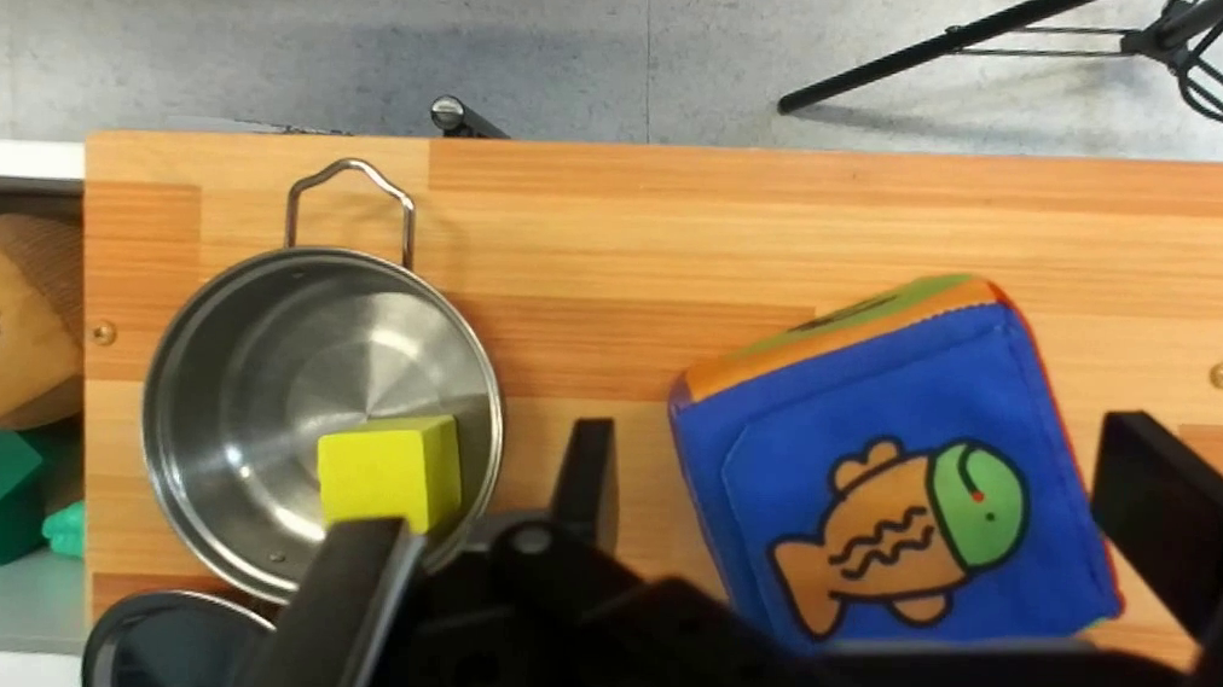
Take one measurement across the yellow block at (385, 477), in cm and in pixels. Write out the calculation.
Physical span ≈ 4.1 cm
Edge pixels: (319, 483), (462, 472)
Span in pixels = √((462 - 319)² + (483 - 472)²) = 143 px
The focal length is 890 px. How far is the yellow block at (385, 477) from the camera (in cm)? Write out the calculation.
Depth = focal length · physical span / span in pixels = 890 · 4.1 / 143 = 25.5 cm
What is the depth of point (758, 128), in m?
0.854
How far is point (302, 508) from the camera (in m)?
0.274
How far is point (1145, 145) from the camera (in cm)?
85.5
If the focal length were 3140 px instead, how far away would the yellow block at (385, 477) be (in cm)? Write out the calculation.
Depth = focal length · physical span / span in pixels = 3140 · 4.1 / 143 = 90.0 cm
